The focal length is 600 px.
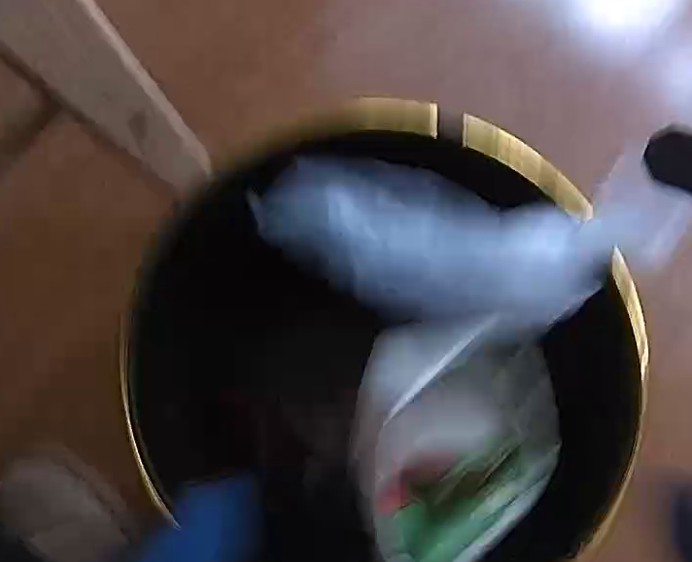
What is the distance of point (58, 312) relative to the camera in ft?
1.18

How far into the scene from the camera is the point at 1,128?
388 mm

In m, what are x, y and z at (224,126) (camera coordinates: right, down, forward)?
(-0.101, -0.125, 0.471)

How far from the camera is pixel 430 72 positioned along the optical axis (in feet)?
1.62

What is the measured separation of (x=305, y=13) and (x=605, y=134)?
11.52 inches

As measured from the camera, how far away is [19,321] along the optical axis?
1.159 ft

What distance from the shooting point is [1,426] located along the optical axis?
33.5 centimetres

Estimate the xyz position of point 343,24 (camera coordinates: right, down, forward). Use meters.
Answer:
(-0.008, -0.230, 0.506)

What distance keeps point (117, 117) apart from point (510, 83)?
1.132ft

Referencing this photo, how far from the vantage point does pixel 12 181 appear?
1.239 ft

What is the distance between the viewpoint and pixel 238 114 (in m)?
0.47

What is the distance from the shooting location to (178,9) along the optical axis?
1.639ft

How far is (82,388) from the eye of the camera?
34.7cm

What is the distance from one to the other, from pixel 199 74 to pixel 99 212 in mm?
168

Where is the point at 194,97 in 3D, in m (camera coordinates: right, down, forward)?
(-0.129, -0.152, 0.475)
